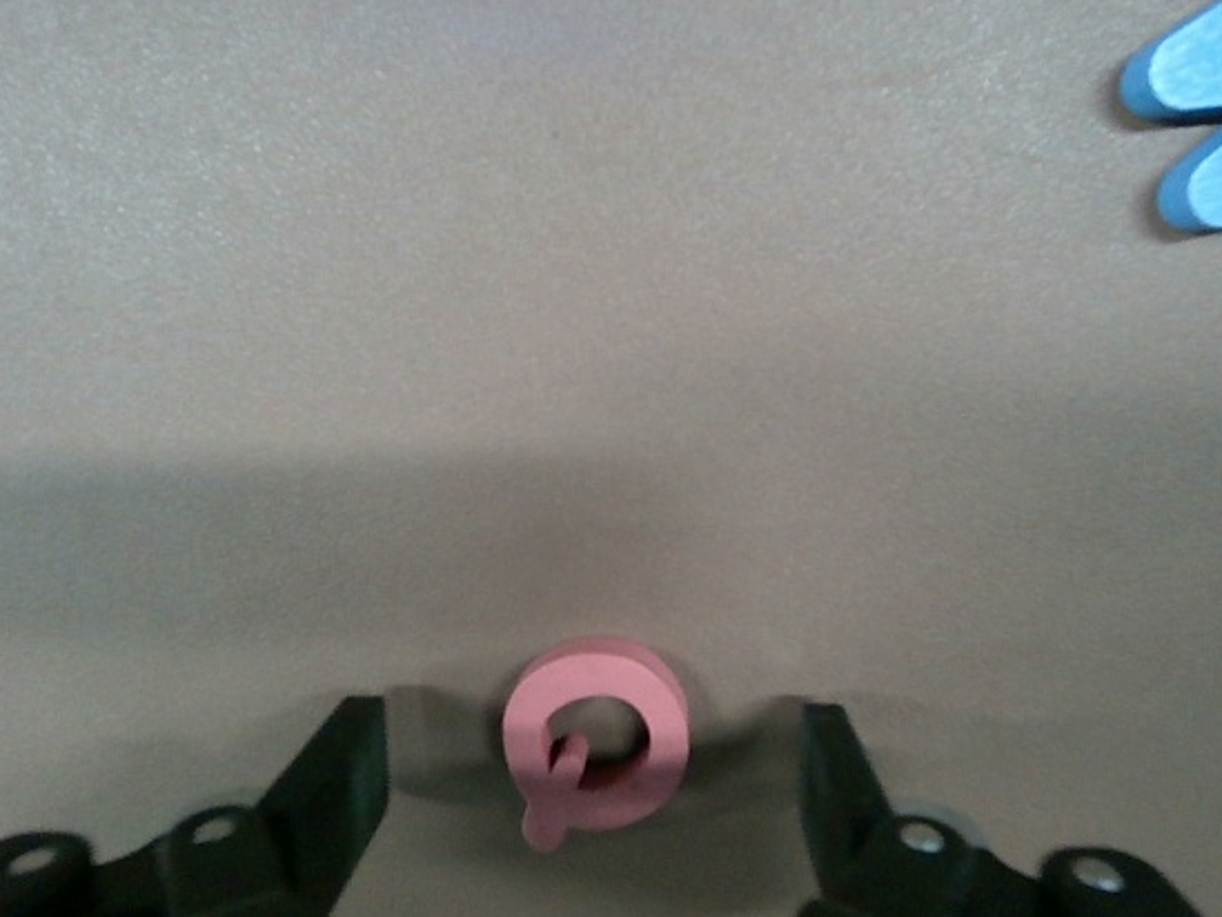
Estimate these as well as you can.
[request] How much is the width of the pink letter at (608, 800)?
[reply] 32 mm
